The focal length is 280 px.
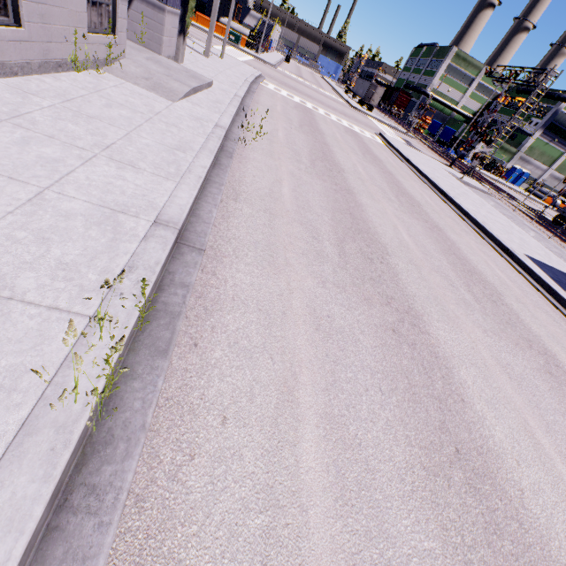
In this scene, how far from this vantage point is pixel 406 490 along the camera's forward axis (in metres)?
2.75

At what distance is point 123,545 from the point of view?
5.84 ft

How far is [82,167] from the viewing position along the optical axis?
4.06m

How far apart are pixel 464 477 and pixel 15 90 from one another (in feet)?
28.9

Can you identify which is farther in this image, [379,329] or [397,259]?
[397,259]

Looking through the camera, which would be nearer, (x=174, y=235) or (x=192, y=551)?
(x=192, y=551)

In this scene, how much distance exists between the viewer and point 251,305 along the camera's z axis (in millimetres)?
3752

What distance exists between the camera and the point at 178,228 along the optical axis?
3.88 meters

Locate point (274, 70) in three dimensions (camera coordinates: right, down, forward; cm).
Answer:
(-100, -2534, 3372)

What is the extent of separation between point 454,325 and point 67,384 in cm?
599

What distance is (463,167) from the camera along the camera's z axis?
3644 centimetres

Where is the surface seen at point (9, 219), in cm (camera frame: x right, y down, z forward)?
(-281, -65, 291)

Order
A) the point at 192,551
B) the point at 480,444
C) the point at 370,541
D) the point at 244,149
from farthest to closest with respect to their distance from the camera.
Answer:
the point at 244,149 → the point at 480,444 → the point at 370,541 → the point at 192,551

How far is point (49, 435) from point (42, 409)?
0.19 metres

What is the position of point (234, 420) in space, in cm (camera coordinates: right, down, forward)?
(-44, 126, 260)

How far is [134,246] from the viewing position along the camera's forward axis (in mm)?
3330

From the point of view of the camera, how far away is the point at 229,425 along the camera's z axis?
8.35 ft

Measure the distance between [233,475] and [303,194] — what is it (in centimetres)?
659

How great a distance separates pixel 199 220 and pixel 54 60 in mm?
5348

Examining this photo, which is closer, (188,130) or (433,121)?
(188,130)

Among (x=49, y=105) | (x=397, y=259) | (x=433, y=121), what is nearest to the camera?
(x=49, y=105)

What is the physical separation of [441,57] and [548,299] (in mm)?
74424

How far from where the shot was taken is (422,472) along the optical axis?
2.95 metres
